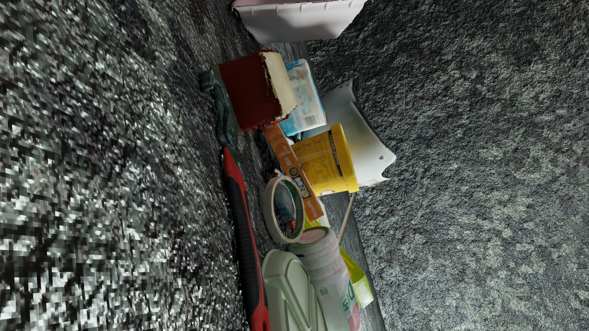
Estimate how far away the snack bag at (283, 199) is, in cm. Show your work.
Endpoints: (282, 172), (283, 233)
Real size ≈ 8.4 cm
Size in pixels = √((283 − 282)² + (233 − 172)²) = 61 px
Focal length ≈ 420 px
Distance from the camera = focal length × real size ÷ size in pixels = 420 × 8.4 ÷ 61 = 57.8 cm
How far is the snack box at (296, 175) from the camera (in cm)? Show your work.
Endpoints: (270, 124), (317, 219)
Real size ≈ 15.7 cm
Size in pixels = √((317 − 270)² + (219 − 124)²) = 106 px
Distance from the camera = focal length × real size ÷ size in pixels = 420 × 15.7 ÷ 106 = 62.2 cm
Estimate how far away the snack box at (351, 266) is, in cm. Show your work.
Endpoints: (306, 216), (369, 303)
Real size ≈ 17.4 cm
Size in pixels = √((369 − 306)² + (303 − 216)²) = 107 px
Distance from the camera = focal length × real size ÷ size in pixels = 420 × 17.4 ÷ 107 = 68.3 cm
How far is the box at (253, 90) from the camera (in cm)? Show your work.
Endpoints: (247, 54), (272, 123)
Real size ≈ 9.4 cm
Size in pixels = √((272 − 247)² + (123 − 54)²) = 73 px
Distance from the camera = focal length × real size ÷ size in pixels = 420 × 9.4 ÷ 73 = 54.1 cm
